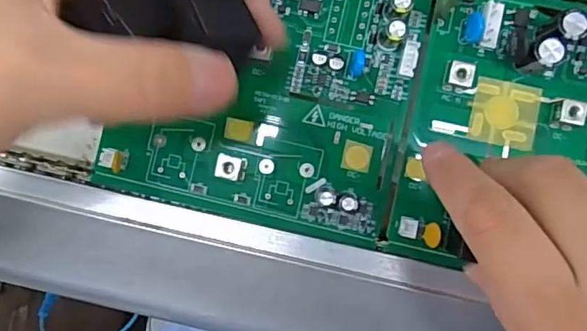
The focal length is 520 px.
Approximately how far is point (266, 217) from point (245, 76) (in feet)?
0.21

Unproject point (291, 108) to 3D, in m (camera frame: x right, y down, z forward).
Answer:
(-0.001, -0.026, 0.230)

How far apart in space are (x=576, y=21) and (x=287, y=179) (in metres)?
0.13

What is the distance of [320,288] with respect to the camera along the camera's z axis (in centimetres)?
22.2

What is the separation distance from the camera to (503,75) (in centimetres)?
22.9

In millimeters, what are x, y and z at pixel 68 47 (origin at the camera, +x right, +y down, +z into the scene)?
(-57, -30, 126)

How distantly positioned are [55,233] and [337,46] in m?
0.15

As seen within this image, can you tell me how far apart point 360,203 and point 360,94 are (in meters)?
0.05

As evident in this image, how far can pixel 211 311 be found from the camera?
0.731ft

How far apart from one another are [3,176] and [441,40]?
0.663ft

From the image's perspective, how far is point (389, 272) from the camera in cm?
22.3

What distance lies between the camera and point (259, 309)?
0.730 ft

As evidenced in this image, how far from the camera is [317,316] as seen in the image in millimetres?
221

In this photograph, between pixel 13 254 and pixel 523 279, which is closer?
pixel 523 279

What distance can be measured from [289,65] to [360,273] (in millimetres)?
94

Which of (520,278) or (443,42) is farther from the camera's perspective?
(443,42)

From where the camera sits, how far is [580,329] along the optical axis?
0.14 meters

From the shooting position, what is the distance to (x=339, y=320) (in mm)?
220

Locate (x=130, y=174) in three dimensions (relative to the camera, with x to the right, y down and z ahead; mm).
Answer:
(-74, 4, 231)

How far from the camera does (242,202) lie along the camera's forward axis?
0.756 ft
